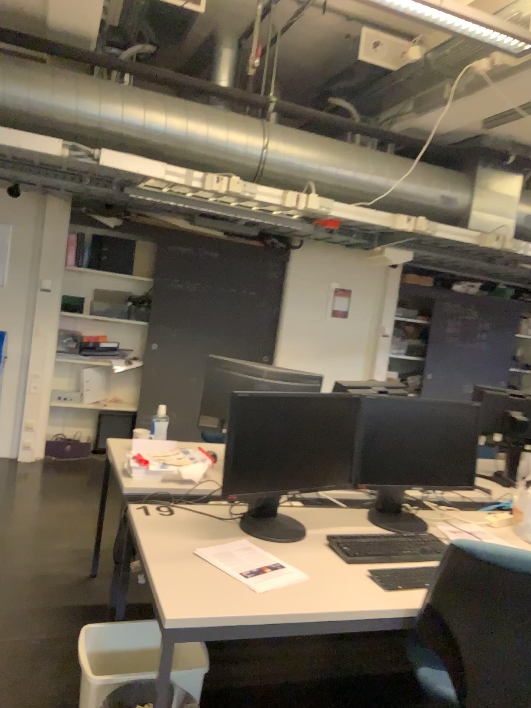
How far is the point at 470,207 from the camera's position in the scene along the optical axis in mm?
4074

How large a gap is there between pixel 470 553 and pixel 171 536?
0.93 meters

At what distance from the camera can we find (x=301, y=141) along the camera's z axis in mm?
3686

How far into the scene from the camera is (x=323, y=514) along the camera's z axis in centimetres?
236

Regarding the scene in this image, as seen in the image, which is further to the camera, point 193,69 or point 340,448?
point 193,69

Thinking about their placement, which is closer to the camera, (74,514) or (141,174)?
(141,174)

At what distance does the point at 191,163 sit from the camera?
336 cm

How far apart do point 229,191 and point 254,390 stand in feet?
5.31

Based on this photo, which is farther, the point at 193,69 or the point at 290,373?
the point at 193,69

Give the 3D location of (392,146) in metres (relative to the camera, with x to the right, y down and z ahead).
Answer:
(0.88, -1.44, 4.16)

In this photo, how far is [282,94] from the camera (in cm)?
442

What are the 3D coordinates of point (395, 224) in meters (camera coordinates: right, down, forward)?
(0.82, -0.81, 3.78)

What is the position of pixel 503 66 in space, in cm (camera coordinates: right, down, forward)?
(121, -146, 304)

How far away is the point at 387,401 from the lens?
7.52ft

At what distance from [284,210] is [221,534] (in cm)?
232

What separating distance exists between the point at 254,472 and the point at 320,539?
347 millimetres

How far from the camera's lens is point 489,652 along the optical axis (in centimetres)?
148

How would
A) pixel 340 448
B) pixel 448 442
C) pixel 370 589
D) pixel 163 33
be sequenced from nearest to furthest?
1. pixel 370 589
2. pixel 340 448
3. pixel 448 442
4. pixel 163 33

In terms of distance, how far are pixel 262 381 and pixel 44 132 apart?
1840mm

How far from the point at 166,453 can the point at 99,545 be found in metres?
0.95

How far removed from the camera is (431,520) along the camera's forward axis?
98.2 inches

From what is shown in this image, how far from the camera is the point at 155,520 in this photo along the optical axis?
81.4 inches

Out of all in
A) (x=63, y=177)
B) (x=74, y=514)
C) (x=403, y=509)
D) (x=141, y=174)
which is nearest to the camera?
(x=403, y=509)
